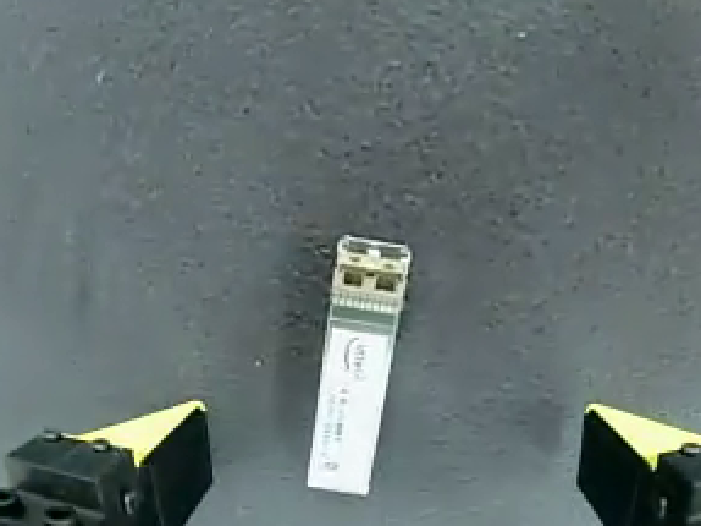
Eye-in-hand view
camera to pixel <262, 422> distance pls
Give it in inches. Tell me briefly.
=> Roughly 4.4 in from the viewpoint.
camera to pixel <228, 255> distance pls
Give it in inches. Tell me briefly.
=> Roughly 4.2 in from the viewpoint.
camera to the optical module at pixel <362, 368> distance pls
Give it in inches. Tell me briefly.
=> Roughly 4.0 in from the viewpoint.
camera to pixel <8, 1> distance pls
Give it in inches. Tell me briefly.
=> Roughly 3.9 in from the viewpoint.
